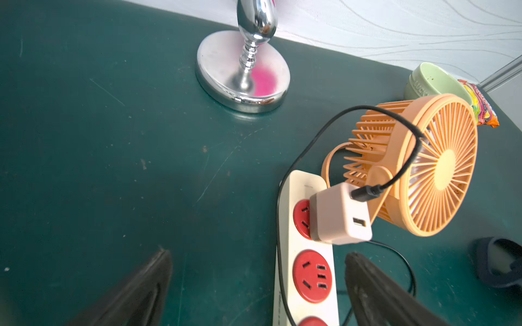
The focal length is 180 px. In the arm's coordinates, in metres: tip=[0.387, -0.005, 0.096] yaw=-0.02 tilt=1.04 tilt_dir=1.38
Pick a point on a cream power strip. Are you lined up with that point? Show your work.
Cream power strip: at (307, 256)
Spot straight below the gripper: (232, 268)
Gap right in the picture ≈ 0.060 m
Gap up in the picture ≈ 0.008 m
Picture right, in the arm's axes = (cos(yaw), sin(yaw)) = (cos(-0.02), sin(-0.02)) = (1.000, -0.020)
Picture up, in the arm's axes = (-sin(yaw), cos(yaw)) = (0.020, 1.000)
Move = gap right × picture right + gap up × picture up = 0.060 × (1.000, -0.020) + 0.008 × (0.020, 1.000) = (0.060, 0.007) m
Target = tip + move = (0.387, -0.005) + (0.060, 0.007) = (0.447, 0.002) m
Length of the move = √(0.060² + 0.007²) = 0.060 m
Lined up (within 0.02 m)? 0.060 ≥ 0.02, so no
